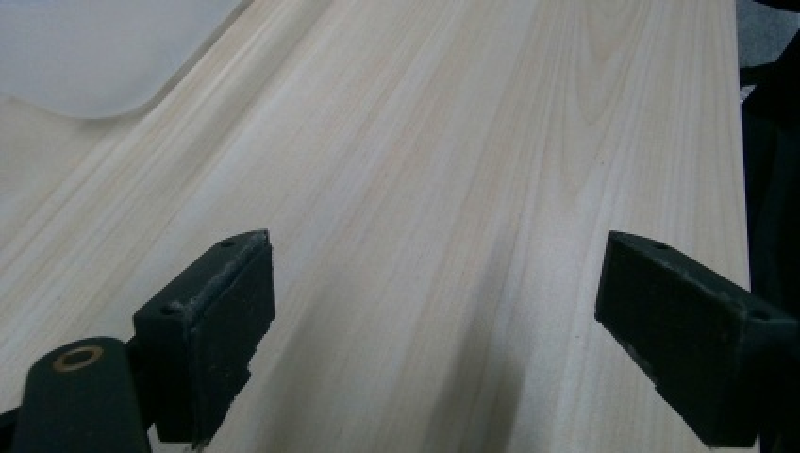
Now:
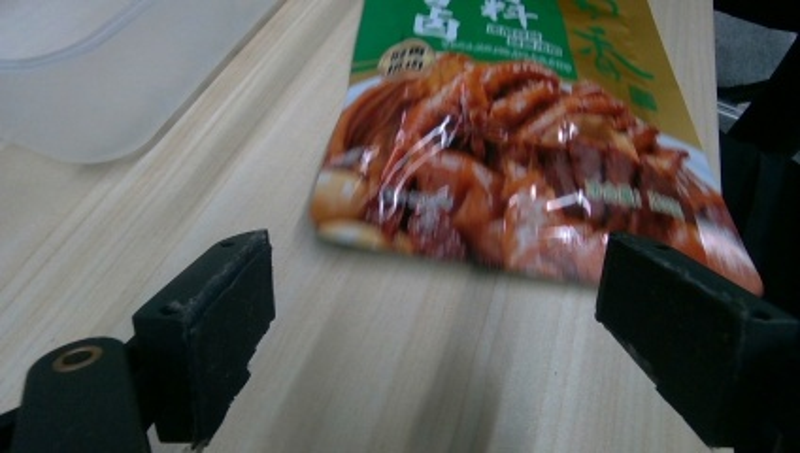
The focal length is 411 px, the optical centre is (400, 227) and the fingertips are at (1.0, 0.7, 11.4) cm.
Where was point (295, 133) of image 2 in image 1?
[305, 92]
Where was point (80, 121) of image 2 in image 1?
[82, 69]
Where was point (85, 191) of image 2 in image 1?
[89, 148]
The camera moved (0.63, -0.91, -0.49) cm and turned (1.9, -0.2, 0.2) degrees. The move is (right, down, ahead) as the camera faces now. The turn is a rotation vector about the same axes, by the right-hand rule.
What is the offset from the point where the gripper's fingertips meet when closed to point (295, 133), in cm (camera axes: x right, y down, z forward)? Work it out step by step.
In image 1: (305, 92)
Lens distortion: small
Corrected for the turn = (305, 92) rotated by (-1.9, 0.2, -0.2) degrees = (307, 107)
Shift in y = 107 - 133 = -26 px
Pixels from centre = 107 - 227 = -120 px
Depth = (focal length * move down - pixels from centre * move ahead) / shift = (411 * (-0.91) - (-120) * (-0.49)) / (-26) = (-374.01 - 58.8) / (-26) = -432.81 / (-26) = 16.6 cm
Right of the camera = (x - centre x) * depth / focal length = (295 - 400) * 16.6 / 411 = -4.2 cm
Down from the camera = (y - centre y) * depth / focal length = (133 - 227) * 16.6 / 411 = -3.8 cm
From the fingertips = (right, down, depth) - fingertips = (-4.2, -3.8, 16.6) - (1.0, 0.7, 11.4) = (-5.2, -4.5, 5.2) cm
Between the fingers? no
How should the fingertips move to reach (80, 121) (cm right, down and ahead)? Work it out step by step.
In image 1: (82, 69)
Lens distortion: small
Corrected for the turn = (82, 69) rotated by (-1.9, 0.2, -0.2) degrees = (88, 86)
Shift in y = 86 - 121 = -35 px
Pixels from centre = 86 - 227 = -141 px
Depth = (focal length * move down - pixels from centre * move ahead) / shift = (411 * (-0.91) - (-141) * (-0.49)) / (-35) = (-374.01 - 69.09) / (-35) = -443.1 / (-35) = 12.7 cm
Right of the camera = (x - centre x) * depth / focal length = (80 - 400) * 12.7 / 411 = -9.9 cm
Down from the camera = (y - centre y) * depth / focal length = (121 - 227) * 12.7 / 411 = -3.3 cm
From the fingertips = (right, down, depth) - fingertips = (-9.9, -3.3, 12.7) - (1.0, 0.7, 11.4) = (-10.9, -4.0, 1.3) cm
Between the fingers? no
